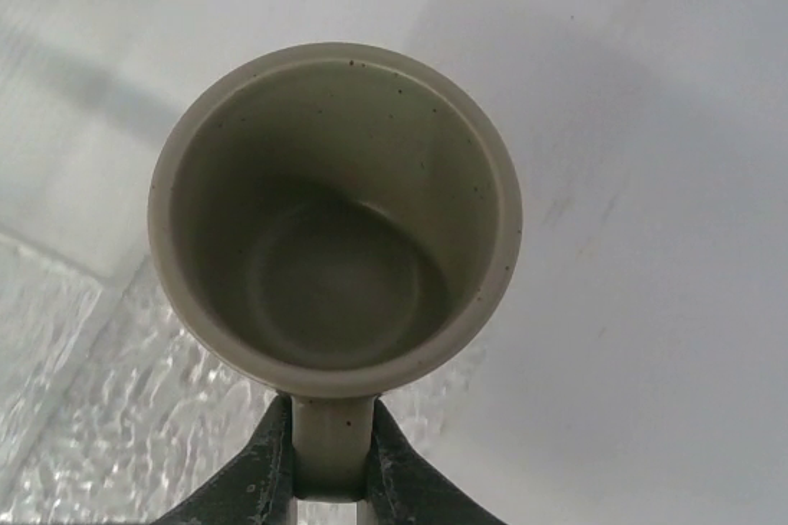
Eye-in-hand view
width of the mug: 6.2 cm
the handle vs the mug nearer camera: The handle
